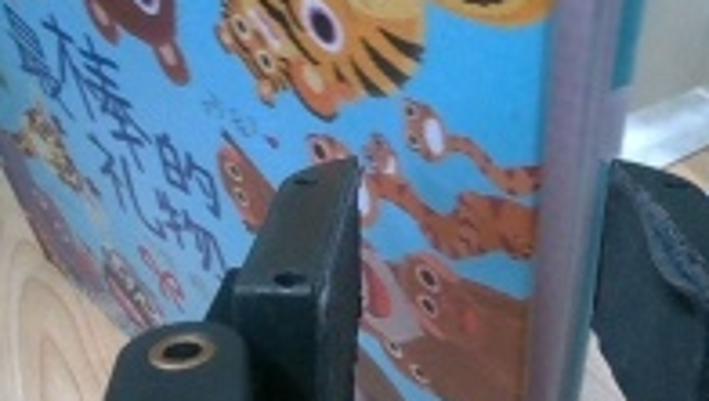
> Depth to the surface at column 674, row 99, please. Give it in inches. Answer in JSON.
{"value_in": 16.5}
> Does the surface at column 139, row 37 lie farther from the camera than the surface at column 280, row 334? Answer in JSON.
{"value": true}
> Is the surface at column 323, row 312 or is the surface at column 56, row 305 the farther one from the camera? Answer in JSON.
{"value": "surface at column 56, row 305"}
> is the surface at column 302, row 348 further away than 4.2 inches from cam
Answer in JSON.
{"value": false}
